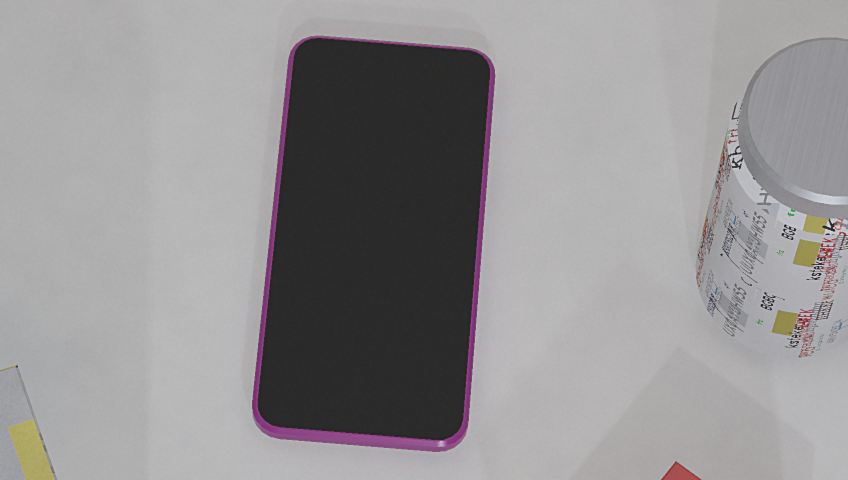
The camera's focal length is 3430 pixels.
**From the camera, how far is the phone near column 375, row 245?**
4 ft

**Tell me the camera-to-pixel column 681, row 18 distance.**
4 ft

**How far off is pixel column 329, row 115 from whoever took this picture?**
4 ft

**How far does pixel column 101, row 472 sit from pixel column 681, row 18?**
1 ft

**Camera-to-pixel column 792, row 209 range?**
4 ft

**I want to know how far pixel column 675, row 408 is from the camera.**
4 ft

